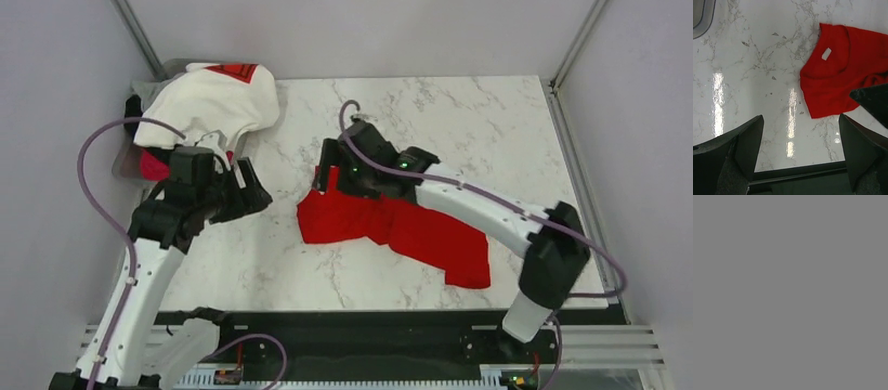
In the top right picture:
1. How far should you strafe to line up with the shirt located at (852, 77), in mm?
129mm right
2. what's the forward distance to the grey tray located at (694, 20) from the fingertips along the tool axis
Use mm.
roughly 205mm
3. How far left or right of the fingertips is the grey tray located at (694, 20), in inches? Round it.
7in left
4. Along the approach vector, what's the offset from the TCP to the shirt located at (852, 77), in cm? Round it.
roughly 21cm
